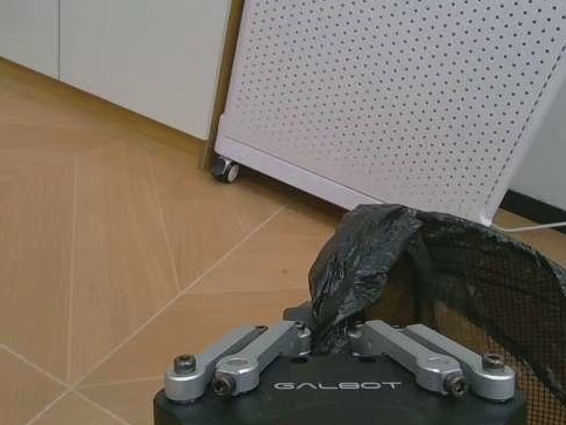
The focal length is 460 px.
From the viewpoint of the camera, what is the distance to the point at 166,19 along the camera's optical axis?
0.900 meters

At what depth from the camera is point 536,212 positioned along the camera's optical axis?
1.204 meters

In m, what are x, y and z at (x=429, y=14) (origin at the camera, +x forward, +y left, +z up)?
(0.708, -0.229, 0.309)

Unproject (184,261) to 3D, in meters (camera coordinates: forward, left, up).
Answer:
(0.735, 0.155, -0.078)

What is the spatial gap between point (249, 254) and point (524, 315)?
0.570 m

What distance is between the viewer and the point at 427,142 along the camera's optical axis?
2.561ft

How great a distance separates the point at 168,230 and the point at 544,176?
3.162ft

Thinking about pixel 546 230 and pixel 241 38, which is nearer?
pixel 241 38

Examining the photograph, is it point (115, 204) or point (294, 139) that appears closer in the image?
point (115, 204)

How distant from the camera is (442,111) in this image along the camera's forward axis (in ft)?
2.470

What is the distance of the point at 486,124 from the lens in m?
0.731

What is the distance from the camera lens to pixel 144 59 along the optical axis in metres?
0.954

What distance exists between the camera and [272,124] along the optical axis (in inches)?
35.27

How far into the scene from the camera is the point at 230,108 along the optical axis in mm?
925

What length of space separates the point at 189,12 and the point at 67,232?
0.464 metres

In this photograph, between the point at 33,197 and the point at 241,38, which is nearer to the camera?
the point at 33,197

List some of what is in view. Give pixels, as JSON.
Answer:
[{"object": "bag liner", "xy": [359, 262]}]

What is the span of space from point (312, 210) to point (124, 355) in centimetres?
52.7
